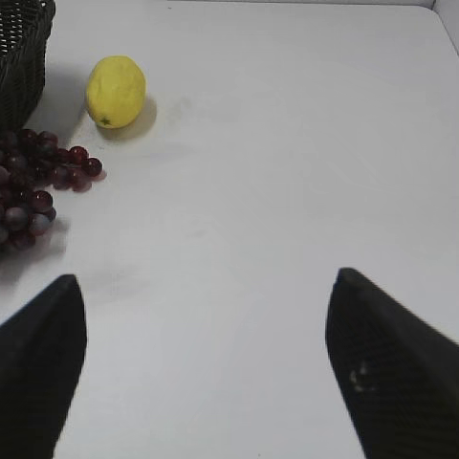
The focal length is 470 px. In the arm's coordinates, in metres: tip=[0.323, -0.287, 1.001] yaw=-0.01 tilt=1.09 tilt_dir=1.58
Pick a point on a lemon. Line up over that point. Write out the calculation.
Lemon: at (117, 91)
Where the gripper would land: below the picture
Offset right in the picture ≈ -0.092 m
Offset up in the picture ≈ 0.330 m
Picture right, in the arm's axes = (cos(yaw), sin(yaw)) = (cos(-0.01), sin(-0.01)) = (1.000, -0.010)
Picture up, in the arm's axes = (-sin(yaw), cos(yaw)) = (0.010, 1.000)
Move = offset right × picture right + offset up × picture up = -0.092 × (1.000, -0.010) + 0.330 × (0.010, 1.000) = (-0.089, 0.331) m
New position = tip + move = (0.323, -0.287) + (-0.089, 0.331) = (0.234, 0.044) m
Length of the move = √((-0.089)² + 0.331²) = 0.343 m
Lined up before moving (within 0.02 m)? 0.343 ≥ 0.02, so no
